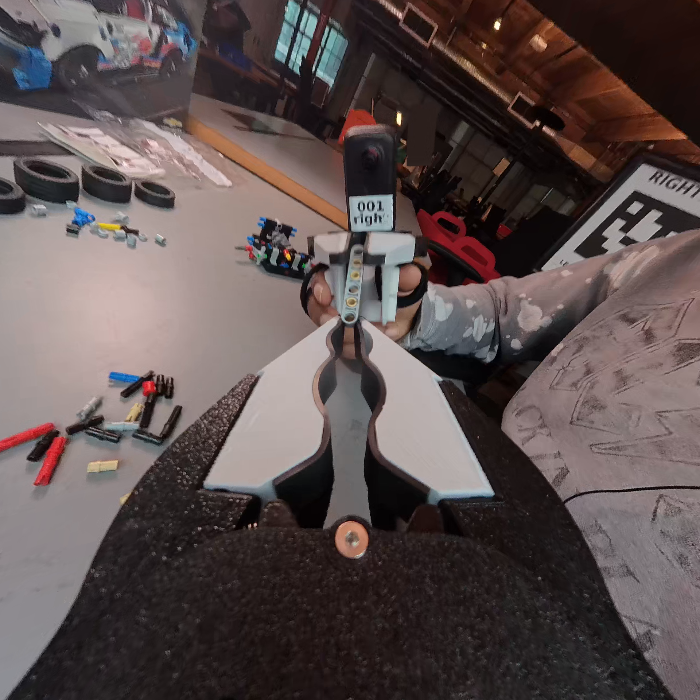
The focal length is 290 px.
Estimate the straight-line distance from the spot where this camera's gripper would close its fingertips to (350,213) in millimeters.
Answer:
163

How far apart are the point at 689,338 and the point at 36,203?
0.558 meters

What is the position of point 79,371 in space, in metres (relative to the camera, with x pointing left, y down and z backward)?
(0.170, 0.014, -0.185)

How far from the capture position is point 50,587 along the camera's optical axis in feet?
0.395

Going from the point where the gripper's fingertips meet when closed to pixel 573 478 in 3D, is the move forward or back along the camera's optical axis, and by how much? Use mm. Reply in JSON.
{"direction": "forward", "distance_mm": 76}

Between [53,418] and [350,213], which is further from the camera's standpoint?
[350,213]

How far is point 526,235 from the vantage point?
1.201 m

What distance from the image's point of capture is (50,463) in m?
0.144

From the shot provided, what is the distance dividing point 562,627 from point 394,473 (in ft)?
0.113

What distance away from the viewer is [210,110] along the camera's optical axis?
0.739 meters

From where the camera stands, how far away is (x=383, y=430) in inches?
3.04

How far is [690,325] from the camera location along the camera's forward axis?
8.90 inches

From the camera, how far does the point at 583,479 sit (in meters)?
0.223

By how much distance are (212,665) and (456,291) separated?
1.347ft

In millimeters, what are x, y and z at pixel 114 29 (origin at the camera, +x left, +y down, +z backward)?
(325, -442, -405)

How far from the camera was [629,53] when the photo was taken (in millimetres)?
2727

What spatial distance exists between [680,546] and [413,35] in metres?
6.753

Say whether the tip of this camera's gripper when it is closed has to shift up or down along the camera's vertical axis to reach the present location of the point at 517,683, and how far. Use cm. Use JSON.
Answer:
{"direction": "down", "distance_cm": 5.7}

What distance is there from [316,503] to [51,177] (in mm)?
397

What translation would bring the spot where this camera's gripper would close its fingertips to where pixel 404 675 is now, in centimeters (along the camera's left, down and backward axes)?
(-0.7, 5.7, 11.5)

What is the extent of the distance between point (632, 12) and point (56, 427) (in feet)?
15.325

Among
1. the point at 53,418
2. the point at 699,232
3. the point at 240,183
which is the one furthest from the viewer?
the point at 240,183

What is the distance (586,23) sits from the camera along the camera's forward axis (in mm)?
2688

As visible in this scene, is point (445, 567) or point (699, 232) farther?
point (699, 232)

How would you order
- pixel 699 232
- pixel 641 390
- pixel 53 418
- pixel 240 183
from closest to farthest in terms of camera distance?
pixel 53 418 → pixel 641 390 → pixel 699 232 → pixel 240 183

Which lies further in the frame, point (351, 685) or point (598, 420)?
point (598, 420)

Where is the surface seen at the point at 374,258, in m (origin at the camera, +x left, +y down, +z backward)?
(-0.012, -0.044, -0.142)
